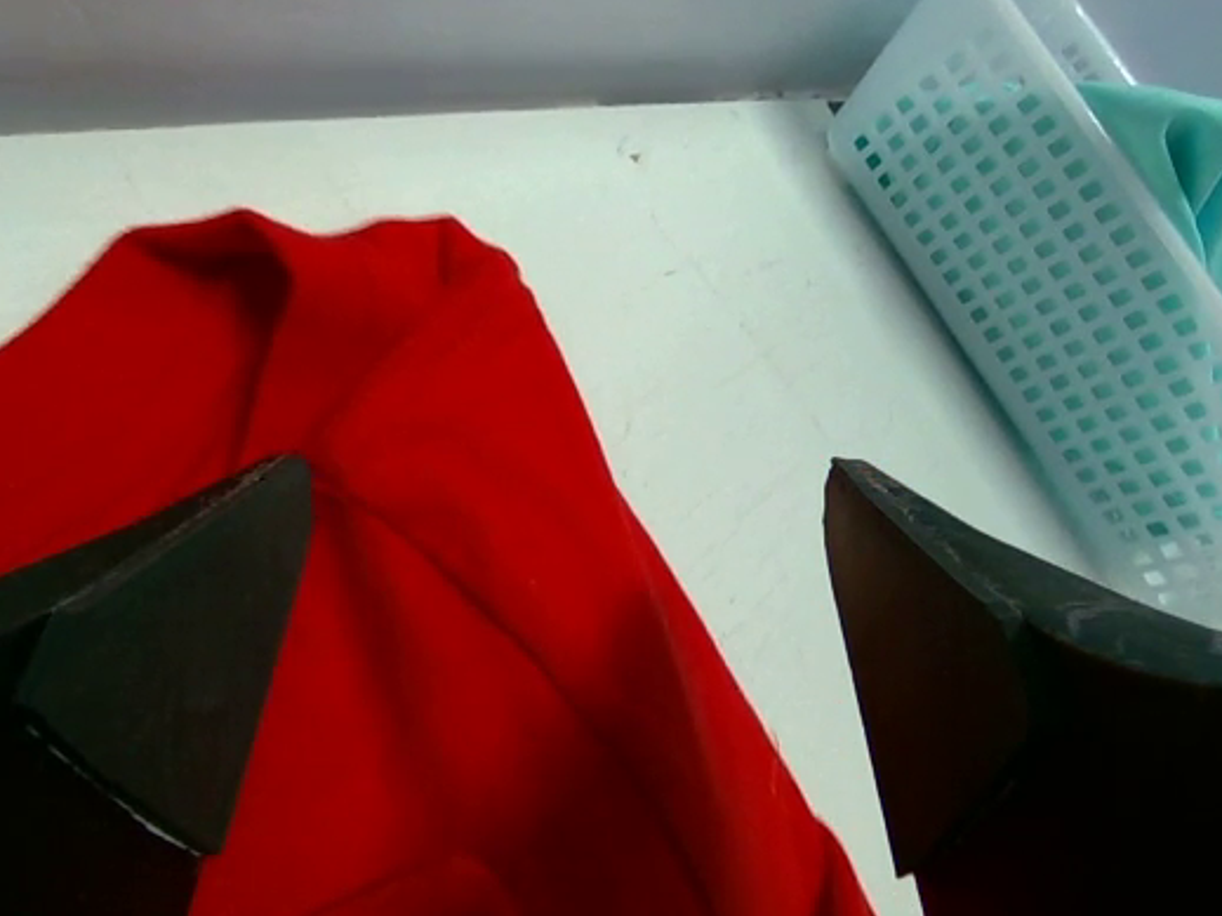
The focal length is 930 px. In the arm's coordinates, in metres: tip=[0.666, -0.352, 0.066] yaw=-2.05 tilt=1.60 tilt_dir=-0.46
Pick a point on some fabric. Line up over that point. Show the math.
Fabric: at (509, 735)
Where the gripper would land: (409, 584)
Offset right in the picture: about 0.025 m
Offset up in the picture: about -0.023 m
Picture right, in the arm's axes = (cos(yaw), sin(yaw)) = (cos(-2.05), sin(-2.05)) = (-0.461, -0.887)
Picture up, in the arm's axes = (-sin(yaw), cos(yaw)) = (0.887, -0.461)
Move = offset right * picture right + offset up * picture up = 0.025 * (-0.461, -0.887) + (-0.023) * (0.887, -0.461) = (-0.032, -0.012) m
Target = tip + move = (0.666, -0.352) + (-0.032, -0.012) = (0.634, -0.364) m
Distance to move = sqrt((-0.032)^2 + (-0.012)^2) = 0.034 m
Lined up to begin with (within 0.02 m)? 0.034 >= 0.02, so no
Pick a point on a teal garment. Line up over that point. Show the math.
Teal garment: at (1194, 147)
Where the gripper would land: (409, 584)
Offset right in the picture: about 0.209 m
Offset up in the picture: about 0.188 m
Picture right, in the arm's axes = (cos(yaw), sin(yaw)) = (cos(-2.05), sin(-2.05)) = (-0.461, -0.887)
Picture up, in the arm's axes = (-sin(yaw), cos(yaw)) = (0.887, -0.461)
Move = offset right * picture right + offset up * picture up = 0.209 * (-0.461, -0.887) + 0.188 * (0.887, -0.461) = (0.070, -0.272) m
Target = tip + move = (0.666, -0.352) + (0.070, -0.272) = (0.736, -0.624) m
Distance to move = sqrt(0.070^2 + (-0.272)^2) = 0.281 m
Lined up to begin with (within 0.02 m)? 0.281 >= 0.02, so no
